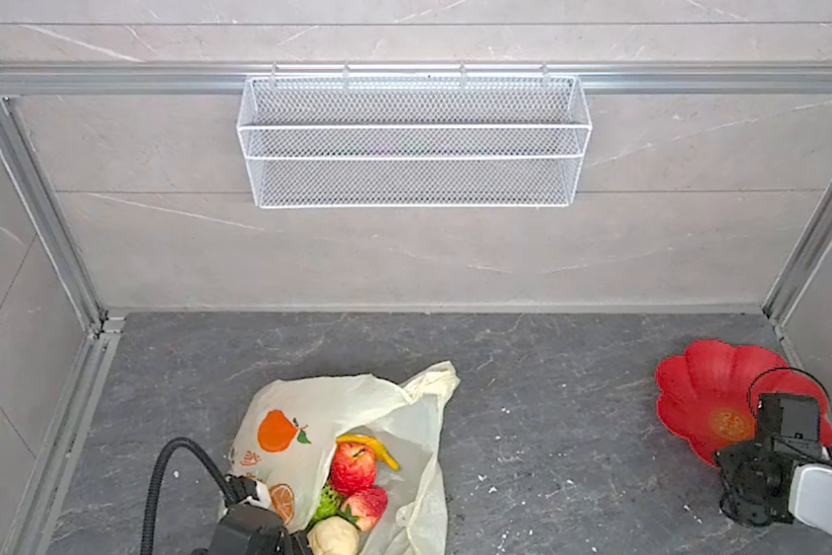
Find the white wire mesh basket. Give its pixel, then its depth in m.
(306, 147), 0.900 m
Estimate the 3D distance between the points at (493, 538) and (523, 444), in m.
0.161
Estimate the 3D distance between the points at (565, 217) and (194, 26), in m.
0.593
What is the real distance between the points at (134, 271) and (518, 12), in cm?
72.2
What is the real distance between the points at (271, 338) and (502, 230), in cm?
41.8
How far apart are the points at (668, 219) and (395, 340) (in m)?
0.471
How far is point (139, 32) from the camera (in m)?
0.900
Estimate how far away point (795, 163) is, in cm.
104.7
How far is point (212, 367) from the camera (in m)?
1.153
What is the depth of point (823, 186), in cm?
108.2
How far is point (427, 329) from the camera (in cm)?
120.5
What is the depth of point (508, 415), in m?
1.095
